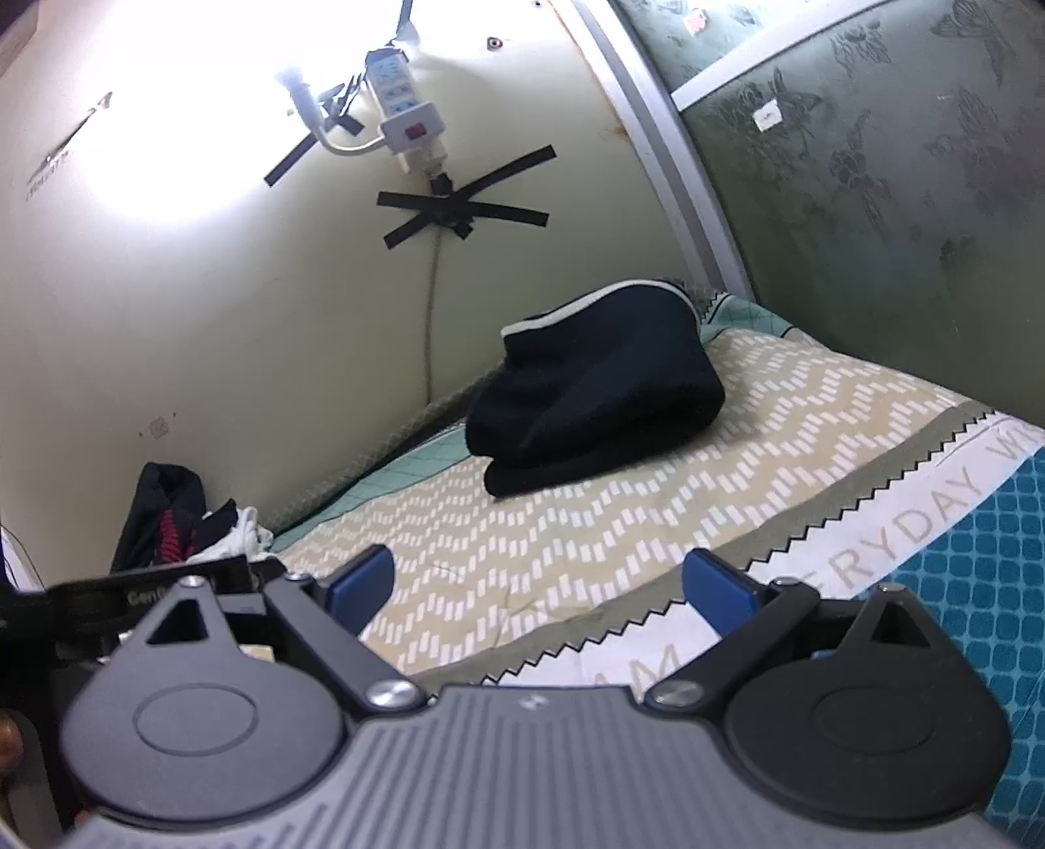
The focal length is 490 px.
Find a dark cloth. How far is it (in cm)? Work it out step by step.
Location: (604, 381)
Endpoints: (465, 431), (700, 345)
Size in pixels = sqrt((700 - 465)^2 + (431 - 345)^2) = 250 px
Real size ≈ 18.5 cm
Depth = focal length * real size / size in pixels = 490 * 18.5 / 250 = 36.3 cm
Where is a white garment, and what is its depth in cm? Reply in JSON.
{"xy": [248, 537], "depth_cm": 46.8}
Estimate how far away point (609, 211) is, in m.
0.586
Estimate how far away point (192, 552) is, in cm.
44.3
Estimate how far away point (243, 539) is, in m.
0.453
